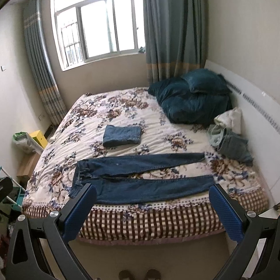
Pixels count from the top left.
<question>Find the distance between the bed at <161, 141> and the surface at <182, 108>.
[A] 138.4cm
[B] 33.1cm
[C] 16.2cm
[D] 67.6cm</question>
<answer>B</answer>
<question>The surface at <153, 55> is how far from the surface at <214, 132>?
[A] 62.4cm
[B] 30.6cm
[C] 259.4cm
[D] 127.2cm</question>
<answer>D</answer>
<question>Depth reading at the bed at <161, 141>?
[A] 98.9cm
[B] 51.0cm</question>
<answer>A</answer>
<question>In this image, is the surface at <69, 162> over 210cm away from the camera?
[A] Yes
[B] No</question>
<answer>B</answer>
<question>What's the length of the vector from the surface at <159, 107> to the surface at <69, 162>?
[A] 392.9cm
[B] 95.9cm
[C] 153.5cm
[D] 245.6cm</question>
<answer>B</answer>
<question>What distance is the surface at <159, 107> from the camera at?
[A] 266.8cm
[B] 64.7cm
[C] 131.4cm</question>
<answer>C</answer>
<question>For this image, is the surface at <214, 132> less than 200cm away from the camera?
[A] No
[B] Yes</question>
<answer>B</answer>
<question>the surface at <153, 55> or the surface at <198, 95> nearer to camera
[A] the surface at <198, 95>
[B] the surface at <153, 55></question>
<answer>A</answer>
